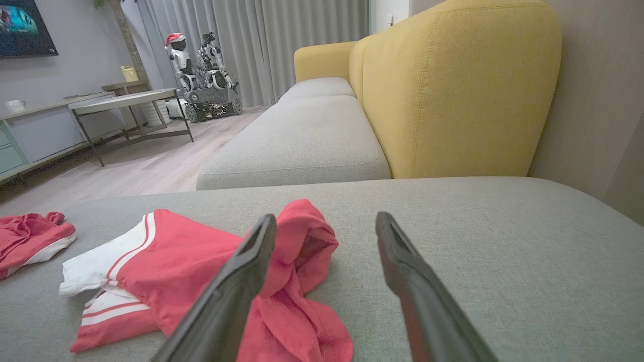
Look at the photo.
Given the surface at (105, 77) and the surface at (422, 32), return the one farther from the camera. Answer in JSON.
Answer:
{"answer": "surface at (105, 77)"}
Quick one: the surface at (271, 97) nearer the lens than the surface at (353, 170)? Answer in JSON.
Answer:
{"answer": false}
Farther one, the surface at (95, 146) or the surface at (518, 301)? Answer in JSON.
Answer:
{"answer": "surface at (95, 146)"}
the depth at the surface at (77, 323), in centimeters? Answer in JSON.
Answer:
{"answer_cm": 25.0}
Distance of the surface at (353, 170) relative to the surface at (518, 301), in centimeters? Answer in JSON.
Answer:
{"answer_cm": 47.7}
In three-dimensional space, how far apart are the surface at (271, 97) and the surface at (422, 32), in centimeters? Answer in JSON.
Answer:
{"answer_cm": 350.2}
